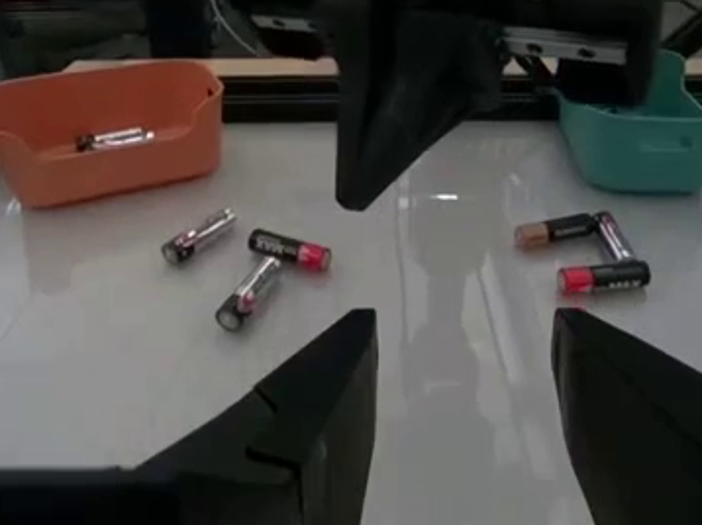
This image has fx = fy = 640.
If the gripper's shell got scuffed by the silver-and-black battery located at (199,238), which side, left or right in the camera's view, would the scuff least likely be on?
Right
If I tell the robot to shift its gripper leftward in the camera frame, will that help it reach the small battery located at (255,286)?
Yes
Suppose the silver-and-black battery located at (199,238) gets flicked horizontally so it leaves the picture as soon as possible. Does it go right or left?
Left
